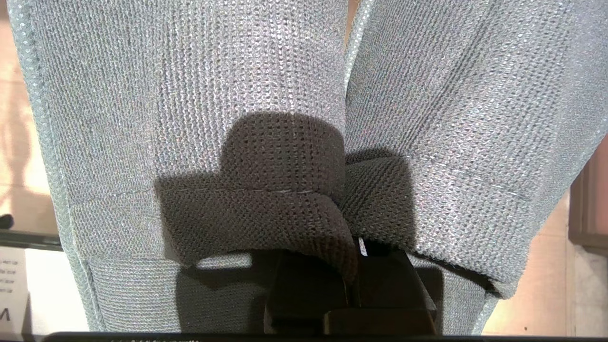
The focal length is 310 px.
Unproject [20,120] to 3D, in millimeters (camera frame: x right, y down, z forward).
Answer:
(-551, -97, 586)

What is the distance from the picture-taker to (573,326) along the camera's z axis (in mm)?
592

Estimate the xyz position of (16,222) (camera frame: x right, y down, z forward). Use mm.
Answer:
(-537, 96, 565)

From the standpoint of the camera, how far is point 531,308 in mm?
591

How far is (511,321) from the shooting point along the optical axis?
58.6 cm

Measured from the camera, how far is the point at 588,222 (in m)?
0.589

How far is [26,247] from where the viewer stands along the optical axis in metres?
0.338

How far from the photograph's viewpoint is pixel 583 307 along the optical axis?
1.969ft

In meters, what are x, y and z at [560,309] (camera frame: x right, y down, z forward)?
(0.498, 0.272, 0.596)

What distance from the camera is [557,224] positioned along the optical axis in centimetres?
61.6

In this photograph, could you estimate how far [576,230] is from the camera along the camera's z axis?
1.971 ft

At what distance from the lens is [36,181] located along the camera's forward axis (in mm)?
573
